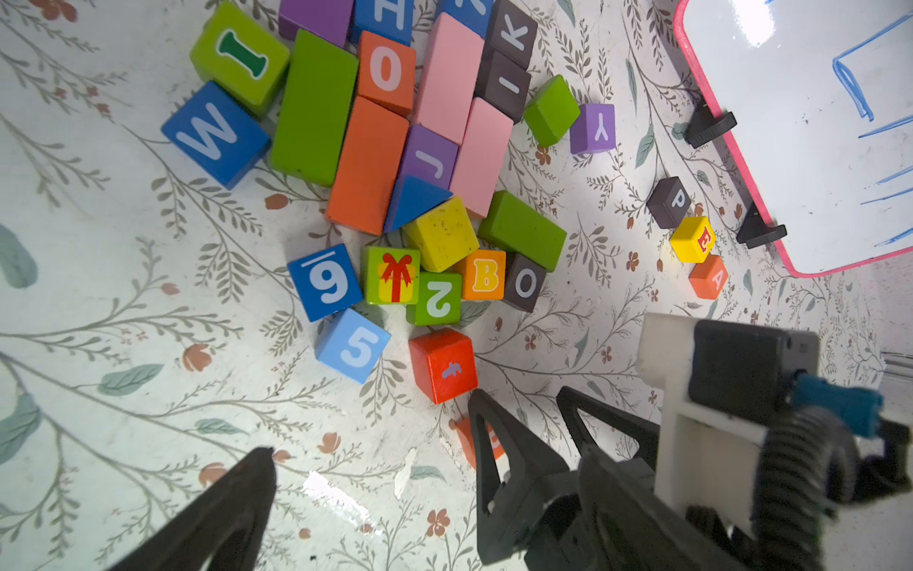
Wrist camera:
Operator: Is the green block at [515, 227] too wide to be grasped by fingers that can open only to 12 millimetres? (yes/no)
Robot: Yes
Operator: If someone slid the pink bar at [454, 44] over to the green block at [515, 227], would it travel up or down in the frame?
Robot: down
